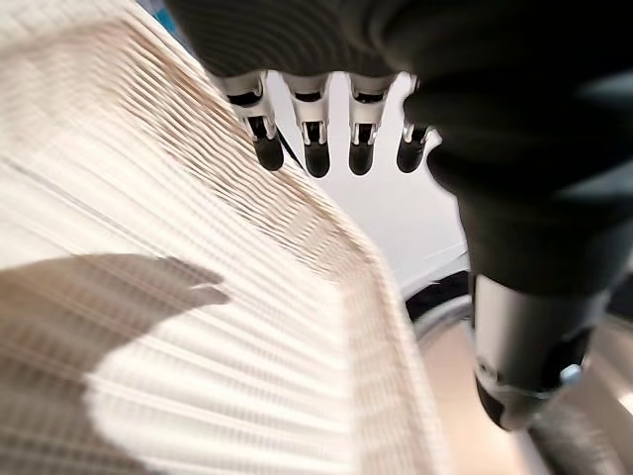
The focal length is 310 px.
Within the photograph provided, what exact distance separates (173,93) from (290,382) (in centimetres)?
23.4

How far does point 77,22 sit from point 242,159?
0.413 ft

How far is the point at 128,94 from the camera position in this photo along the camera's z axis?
0.212 m

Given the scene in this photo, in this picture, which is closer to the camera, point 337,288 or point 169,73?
point 169,73

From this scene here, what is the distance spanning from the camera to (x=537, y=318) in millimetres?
67

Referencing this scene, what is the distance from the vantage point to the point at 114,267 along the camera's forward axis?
0.175 meters

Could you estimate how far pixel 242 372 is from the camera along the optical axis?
0.220 meters

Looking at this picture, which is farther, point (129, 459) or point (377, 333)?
point (377, 333)

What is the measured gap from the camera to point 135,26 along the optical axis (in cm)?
19.4

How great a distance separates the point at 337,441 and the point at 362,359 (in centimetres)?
7.3

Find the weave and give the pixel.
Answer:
[198, 328]

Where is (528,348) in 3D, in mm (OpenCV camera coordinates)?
(48, 22, 73)

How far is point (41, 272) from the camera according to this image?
0.145 m

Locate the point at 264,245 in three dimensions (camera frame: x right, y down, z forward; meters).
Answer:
(-0.056, -0.009, 0.293)

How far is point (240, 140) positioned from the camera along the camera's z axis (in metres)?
0.255

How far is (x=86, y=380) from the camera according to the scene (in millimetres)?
140

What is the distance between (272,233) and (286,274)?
43 millimetres

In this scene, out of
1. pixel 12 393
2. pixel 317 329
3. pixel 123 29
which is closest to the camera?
pixel 12 393
